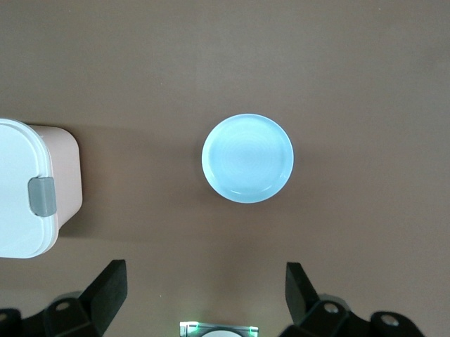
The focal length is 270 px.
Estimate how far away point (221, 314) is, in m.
0.663
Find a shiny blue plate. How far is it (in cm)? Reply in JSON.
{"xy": [247, 154], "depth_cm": 56.4}
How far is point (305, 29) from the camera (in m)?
0.503
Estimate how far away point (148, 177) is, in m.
0.585
